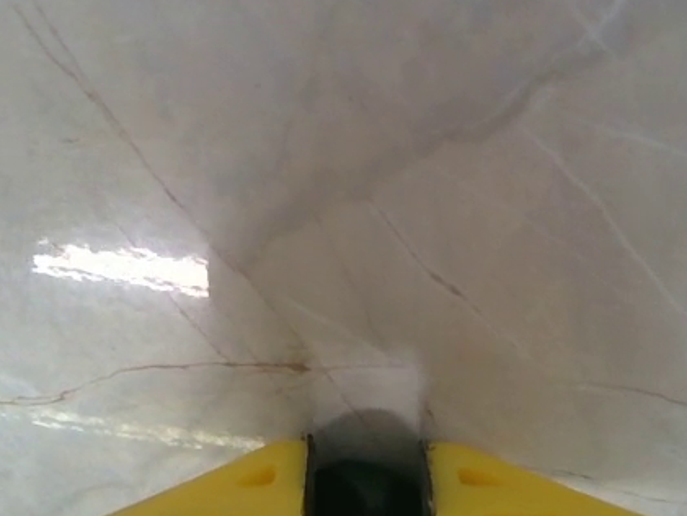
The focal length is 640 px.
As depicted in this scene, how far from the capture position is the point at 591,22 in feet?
0.205

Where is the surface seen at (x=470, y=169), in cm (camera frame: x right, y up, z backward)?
(1.4, 1.0, -7.1)

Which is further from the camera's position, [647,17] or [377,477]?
[377,477]

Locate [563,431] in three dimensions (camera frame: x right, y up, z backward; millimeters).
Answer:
(31, -24, -89)

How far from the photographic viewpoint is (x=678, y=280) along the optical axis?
0.076m

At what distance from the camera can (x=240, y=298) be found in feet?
0.272

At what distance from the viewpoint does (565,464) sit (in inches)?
3.62

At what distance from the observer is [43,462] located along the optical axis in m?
0.102

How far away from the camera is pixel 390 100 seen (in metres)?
0.068

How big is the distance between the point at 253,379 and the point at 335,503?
0.87 inches

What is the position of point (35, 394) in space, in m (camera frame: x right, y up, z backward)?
(-0.045, -0.020, -0.095)

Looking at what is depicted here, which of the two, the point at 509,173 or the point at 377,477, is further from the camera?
the point at 377,477

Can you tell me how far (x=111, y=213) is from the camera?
0.257ft

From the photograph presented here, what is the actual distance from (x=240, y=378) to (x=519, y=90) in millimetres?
53

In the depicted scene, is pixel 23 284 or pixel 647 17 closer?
pixel 647 17

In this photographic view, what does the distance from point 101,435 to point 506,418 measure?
0.060 metres

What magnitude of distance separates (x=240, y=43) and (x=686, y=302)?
0.061 metres

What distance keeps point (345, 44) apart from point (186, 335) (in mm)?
44

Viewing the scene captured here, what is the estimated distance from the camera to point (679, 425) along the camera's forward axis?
3.41 inches

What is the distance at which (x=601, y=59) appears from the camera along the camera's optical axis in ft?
0.211

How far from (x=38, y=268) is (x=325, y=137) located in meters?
0.042
